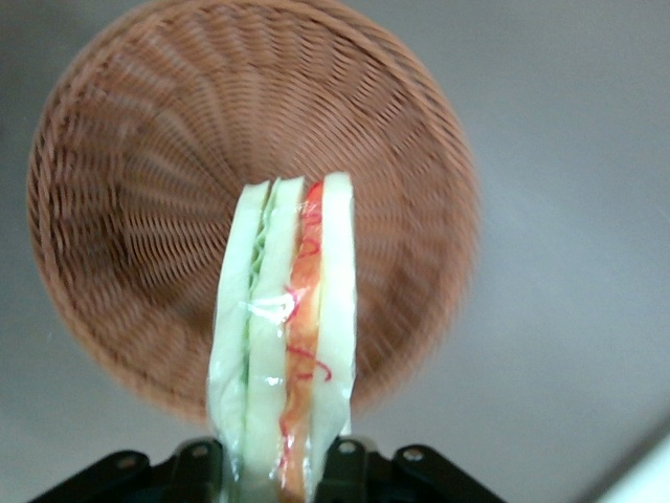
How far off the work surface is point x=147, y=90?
0.026 m
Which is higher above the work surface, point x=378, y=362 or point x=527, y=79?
point x=378, y=362
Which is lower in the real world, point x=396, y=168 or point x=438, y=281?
point x=396, y=168
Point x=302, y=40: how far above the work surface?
0.035 m
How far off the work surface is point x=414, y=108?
0.048 m
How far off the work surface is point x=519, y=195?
0.000 m
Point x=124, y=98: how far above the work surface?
0.032 m
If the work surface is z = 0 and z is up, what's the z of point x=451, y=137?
0.055 m
